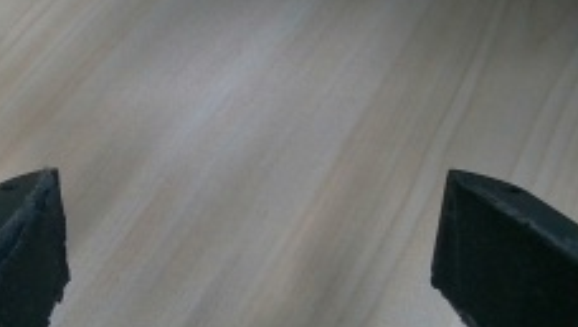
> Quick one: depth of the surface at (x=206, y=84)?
18.1 cm
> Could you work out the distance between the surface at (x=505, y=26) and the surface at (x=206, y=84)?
10.7 cm
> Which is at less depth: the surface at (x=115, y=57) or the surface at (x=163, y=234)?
the surface at (x=163, y=234)
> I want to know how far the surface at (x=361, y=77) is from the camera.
18.9 cm
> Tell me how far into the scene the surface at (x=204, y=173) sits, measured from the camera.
16.5 cm
